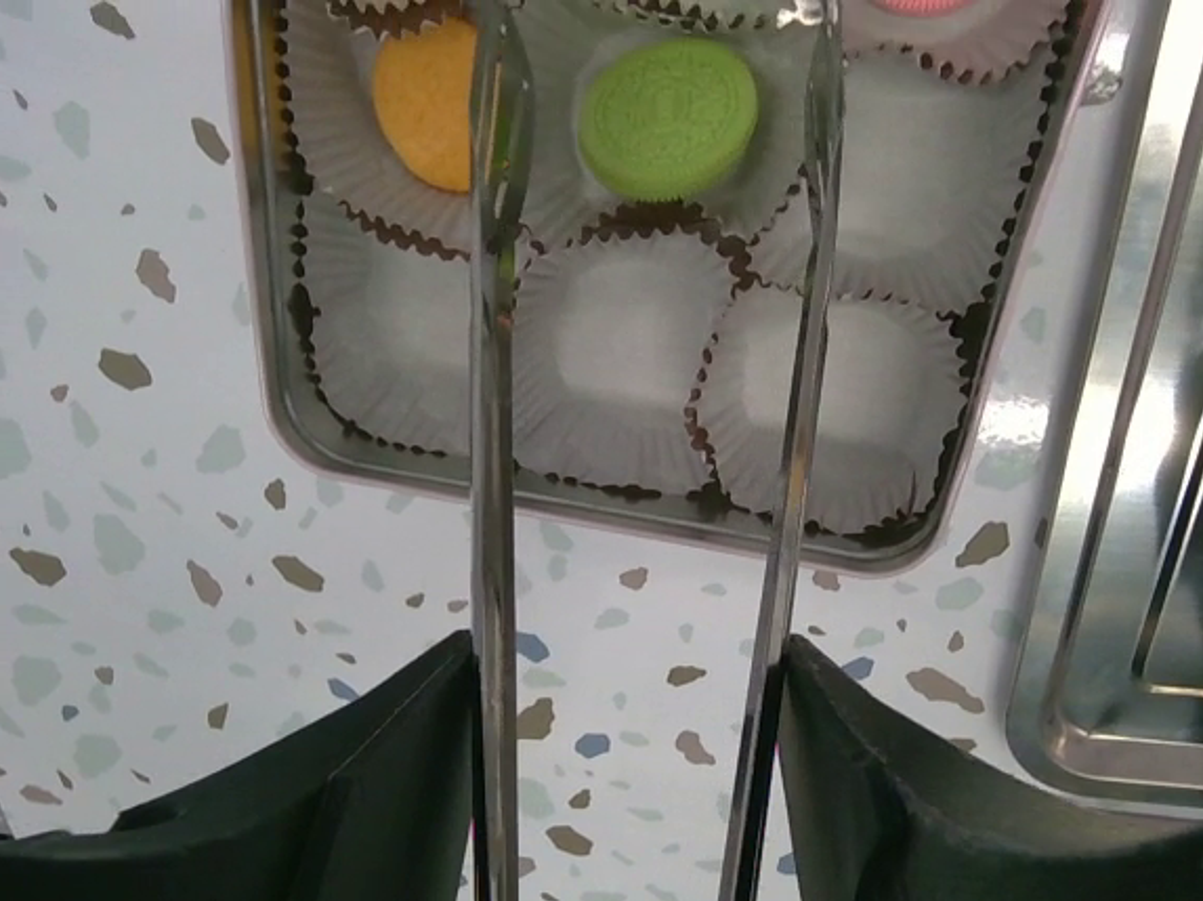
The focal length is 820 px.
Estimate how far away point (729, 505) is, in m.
0.239
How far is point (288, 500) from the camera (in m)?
0.296
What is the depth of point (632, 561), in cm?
28.8
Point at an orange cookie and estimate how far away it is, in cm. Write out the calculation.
Position in the image: (420, 74)
Edge pixels: (375, 102), (468, 106)
Span in pixels = sqrt((468 - 375)^2 + (106 - 102)^2) = 93 px
True span: about 2.6 cm
Depth = focal length * true span / span in pixels = 820 * 2.6 / 93 = 22.9 cm
